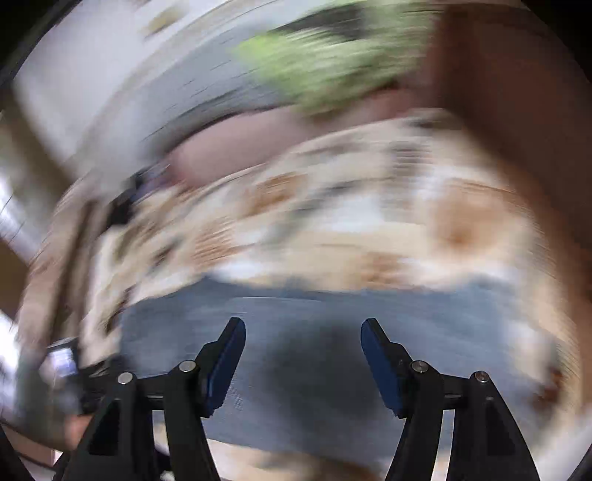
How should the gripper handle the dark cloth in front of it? Pinch it gently near an edge and lift slowly so the patterned fabric beneath isn't dragged along.
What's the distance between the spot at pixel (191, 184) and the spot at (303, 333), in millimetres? Approximately 674 millimeters.
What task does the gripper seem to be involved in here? It seems to be handling or tidying fabric items on a soft, cloth-covered surface.
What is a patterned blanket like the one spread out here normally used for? Keeping warm or covering furniture
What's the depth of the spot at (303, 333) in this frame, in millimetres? Approximately 263 millimeters.
